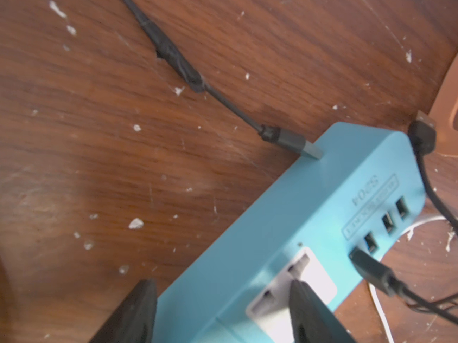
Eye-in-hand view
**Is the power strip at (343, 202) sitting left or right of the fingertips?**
Right.

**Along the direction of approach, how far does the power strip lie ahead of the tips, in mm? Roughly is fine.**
Approx. 15 millimeters.

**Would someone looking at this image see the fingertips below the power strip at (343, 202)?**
Yes.

